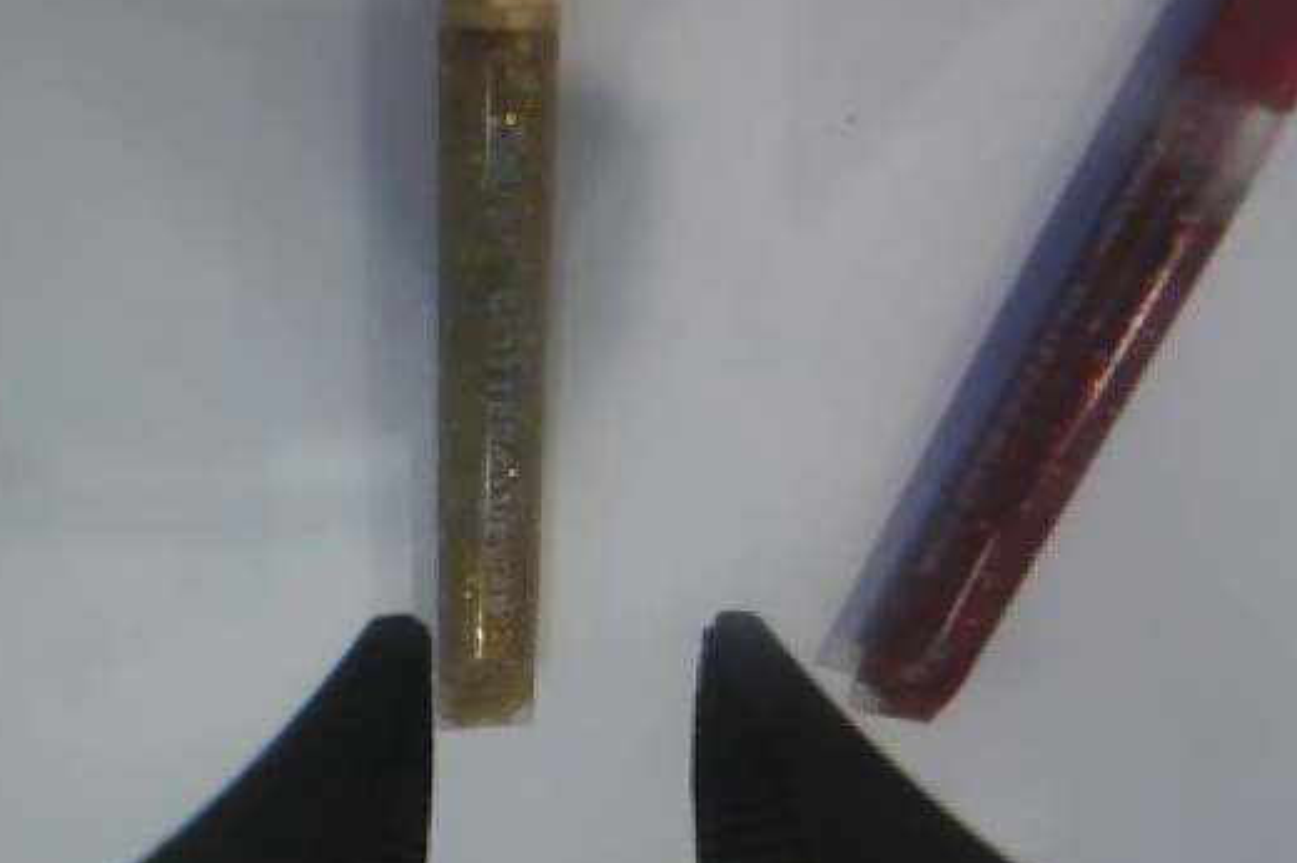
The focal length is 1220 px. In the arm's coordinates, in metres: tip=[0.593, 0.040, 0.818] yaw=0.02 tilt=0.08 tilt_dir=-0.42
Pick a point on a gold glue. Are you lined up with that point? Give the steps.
Gold glue: at (495, 392)
Spot straight below the gripper: (536, 490)
Offset right in the image ≈ -0.006 m
Offset up in the image ≈ 0.014 m
Image right, in the arm's axes = (cos(yaw), sin(yaw)) = (cos(0.02), sin(0.02)) = (1.000, 0.020)
Image up, in the arm's axes = (-sin(yaw), cos(yaw)) = (-0.020, 1.000)
Move = offset right × image right + offset up × image up = -0.006 × (1.000, 0.020) + 0.014 × (-0.020, 1.000) = (-0.006, 0.014) m
Target = tip + move = (0.593, 0.040) + (-0.006, 0.014) = (0.587, 0.054) m
Length of the move = √((-0.006)² + 0.014²) = 0.015 m
Lined up (within 0.02 m)? 0.015 < 0.02, so yes
